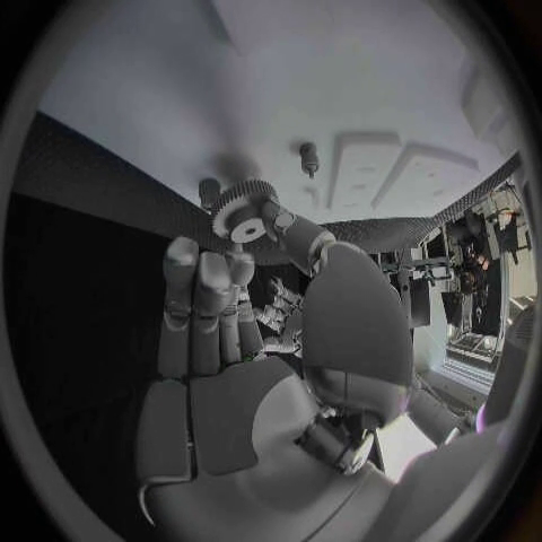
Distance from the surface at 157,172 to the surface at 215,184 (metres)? 0.056 metres.
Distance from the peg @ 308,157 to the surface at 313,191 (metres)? 0.065 metres.
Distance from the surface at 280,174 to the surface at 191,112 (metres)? 0.089 metres.
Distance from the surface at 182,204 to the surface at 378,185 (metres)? 0.233 metres.
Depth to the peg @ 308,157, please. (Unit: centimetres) 9.8 centimetres.
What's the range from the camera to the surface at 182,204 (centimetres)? 17.4 centimetres.
